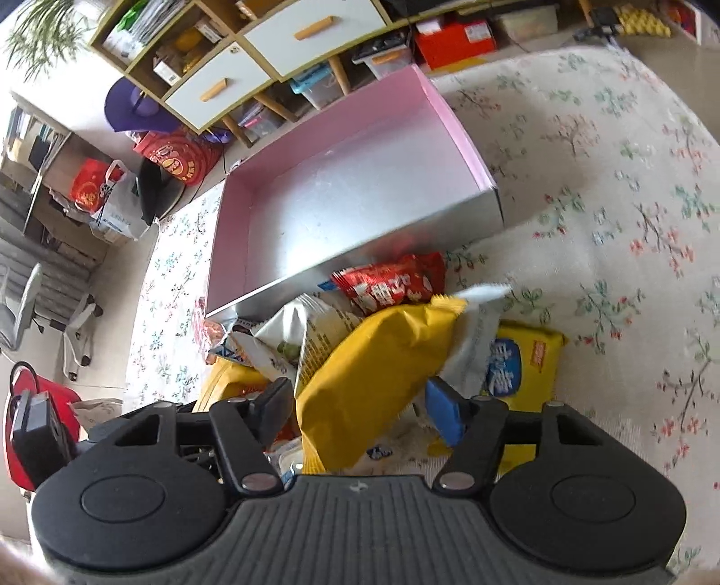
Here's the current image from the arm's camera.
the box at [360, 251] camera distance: 21 centimeters
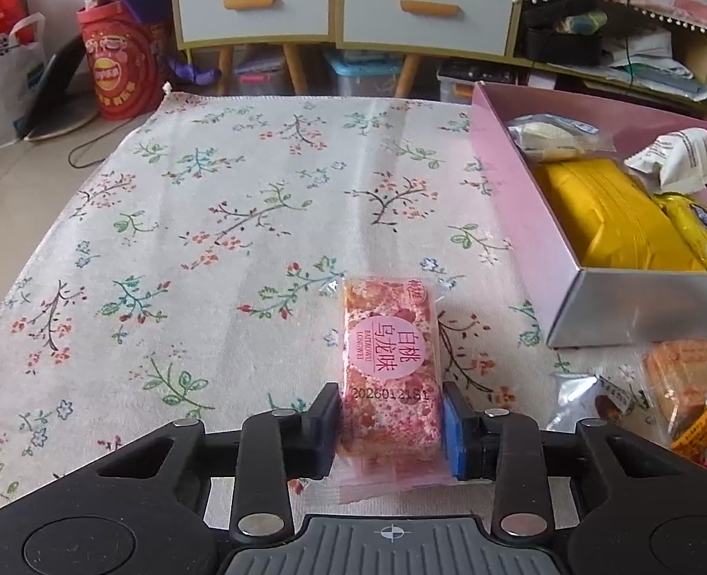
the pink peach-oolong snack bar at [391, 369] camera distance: 14 centimeters
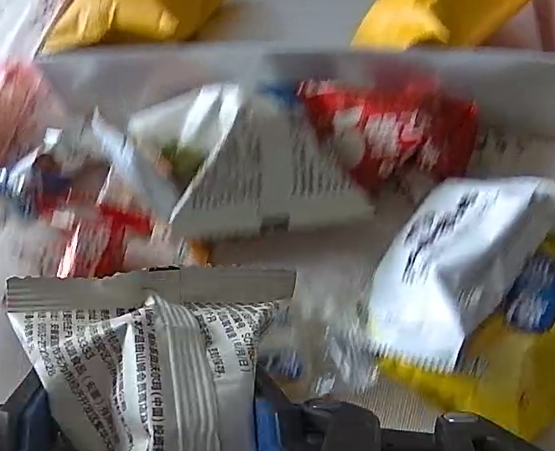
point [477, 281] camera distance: 19 centimeters
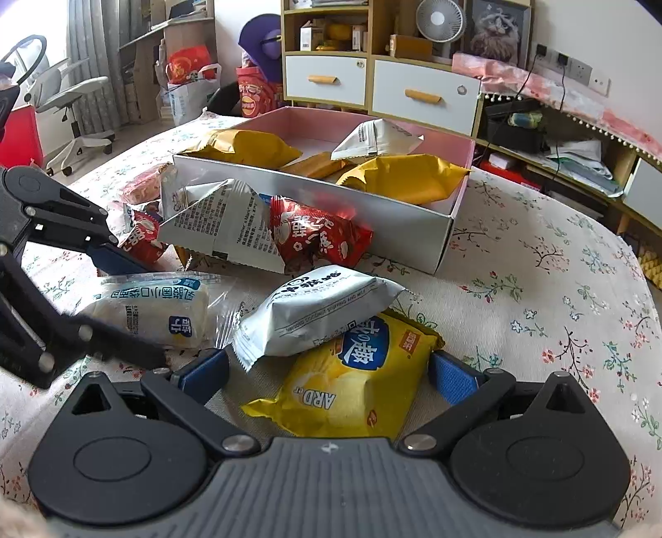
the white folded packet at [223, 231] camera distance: 17 centimeters
